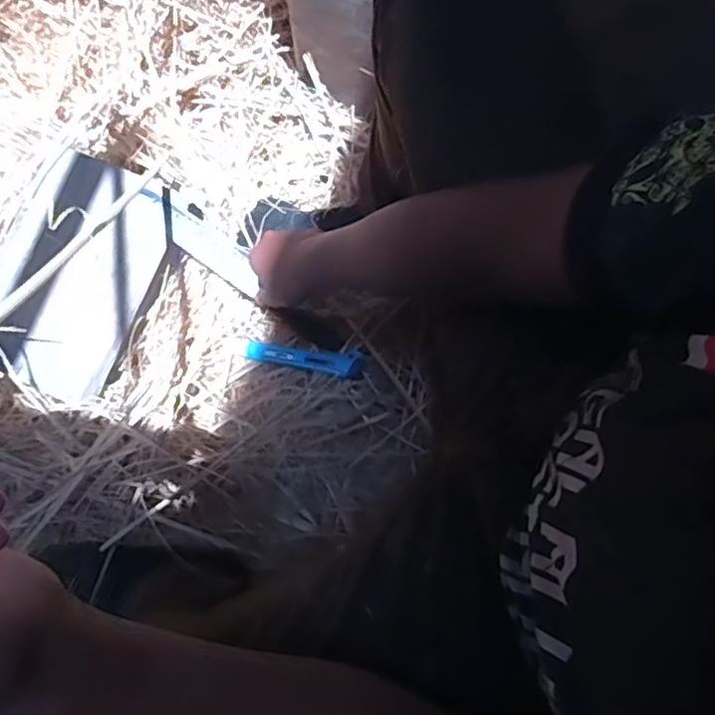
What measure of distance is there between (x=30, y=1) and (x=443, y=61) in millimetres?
645

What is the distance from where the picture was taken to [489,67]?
45.3cm

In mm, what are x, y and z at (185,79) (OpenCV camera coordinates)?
(-238, -386, 853)

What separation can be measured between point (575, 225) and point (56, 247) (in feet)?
1.06

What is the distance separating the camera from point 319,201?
88.9 cm

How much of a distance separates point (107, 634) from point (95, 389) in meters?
0.52

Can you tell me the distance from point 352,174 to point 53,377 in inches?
18.55

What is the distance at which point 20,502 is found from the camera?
0.73 m

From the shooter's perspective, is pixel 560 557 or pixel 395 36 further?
pixel 395 36

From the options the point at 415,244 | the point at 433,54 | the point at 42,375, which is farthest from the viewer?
the point at 42,375

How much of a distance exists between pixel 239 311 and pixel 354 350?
0.15 meters

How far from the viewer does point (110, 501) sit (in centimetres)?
74.9

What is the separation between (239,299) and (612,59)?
502mm

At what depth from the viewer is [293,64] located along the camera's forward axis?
2.795 feet

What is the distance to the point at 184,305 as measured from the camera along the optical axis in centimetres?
78.2

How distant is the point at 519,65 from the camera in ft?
1.47

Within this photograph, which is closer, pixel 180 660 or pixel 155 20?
pixel 180 660

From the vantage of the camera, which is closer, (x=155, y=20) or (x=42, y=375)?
(x=42, y=375)

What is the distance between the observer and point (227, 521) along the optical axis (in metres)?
0.76

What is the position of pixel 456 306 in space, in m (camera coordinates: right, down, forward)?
(0.071, -0.037, 0.441)

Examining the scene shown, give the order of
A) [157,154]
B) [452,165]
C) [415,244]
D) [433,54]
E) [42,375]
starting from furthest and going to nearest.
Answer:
[157,154], [42,375], [452,165], [433,54], [415,244]

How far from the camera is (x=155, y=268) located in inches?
28.98

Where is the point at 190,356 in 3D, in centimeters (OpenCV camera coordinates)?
(-20.4, -0.2, 75.3)
